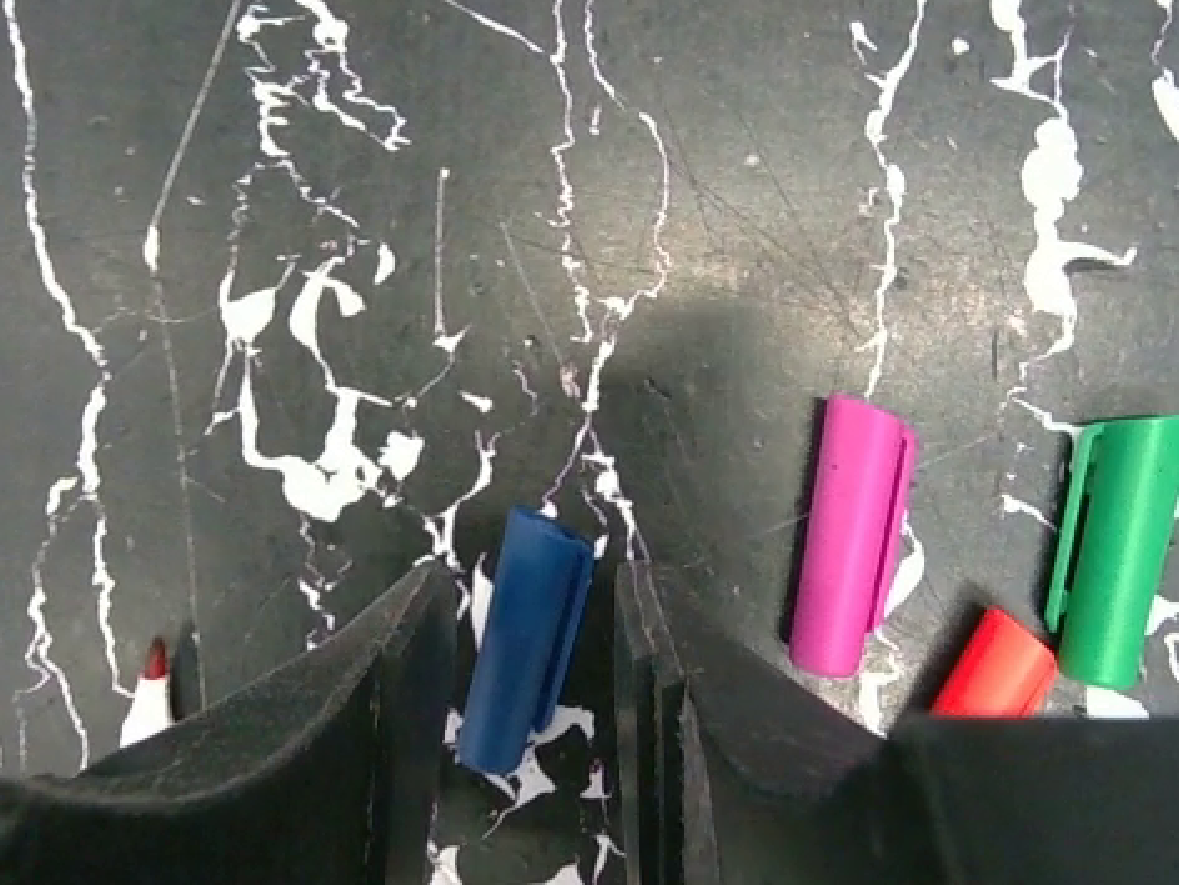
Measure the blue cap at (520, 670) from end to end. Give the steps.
Actual size ≈ 4.1 cm
Opposite edges: (498, 772), (554, 523)
Size in the image = √((554 - 498)² + (772 - 523)²) = 255 px
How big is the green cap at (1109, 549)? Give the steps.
Actual size ≈ 4.0 cm
Opposite edges: (1078, 678), (1141, 418)
Size in the image = √((1141 - 1078)² + (678 - 418)²) = 268 px
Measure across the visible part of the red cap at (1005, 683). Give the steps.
Actual size ≈ 1.3 cm
Opposite edges: (959, 657), (1040, 703)
Size in the image = √((1040 - 959)² + (703 - 657)²) = 93 px
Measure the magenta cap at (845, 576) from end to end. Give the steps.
Actual size ≈ 4.1 cm
Opposite edges: (828, 676), (875, 408)
Size in the image = √((875 - 828)² + (676 - 408)²) = 272 px
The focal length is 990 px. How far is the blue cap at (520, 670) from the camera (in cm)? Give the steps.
Depth = focal length · actual size / size in the image = 990 · 4.1 / 255 = 15.9 cm
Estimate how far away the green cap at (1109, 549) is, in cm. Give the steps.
Depth = focal length · actual size / size in the image = 990 · 4.0 / 268 = 14.8 cm
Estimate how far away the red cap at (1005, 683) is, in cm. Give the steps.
Depth = focal length · actual size / size in the image = 990 · 1.3 / 93 = 13.8 cm
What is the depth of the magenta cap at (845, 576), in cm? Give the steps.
Depth = focal length · actual size / size in the image = 990 · 4.1 / 272 = 14.9 cm
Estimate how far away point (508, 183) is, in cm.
15.5
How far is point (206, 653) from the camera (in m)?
0.168
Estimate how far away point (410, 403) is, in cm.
16.0
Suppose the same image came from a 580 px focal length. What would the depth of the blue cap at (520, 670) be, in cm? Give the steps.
Depth = focal length · actual size / size in the image = 580 · 4.1 / 255 = 9.3 cm
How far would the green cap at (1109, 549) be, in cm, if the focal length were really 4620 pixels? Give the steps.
Depth = focal length · actual size / size in the image = 4620 · 4.0 / 268 = 69.0 cm
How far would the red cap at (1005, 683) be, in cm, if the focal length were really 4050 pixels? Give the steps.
Depth = focal length · actual size / size in the image = 4050 · 1.3 / 93 = 56.6 cm
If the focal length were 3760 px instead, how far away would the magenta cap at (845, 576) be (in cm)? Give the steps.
Depth = focal length · actual size / size in the image = 3760 · 4.1 / 272 = 56.7 cm
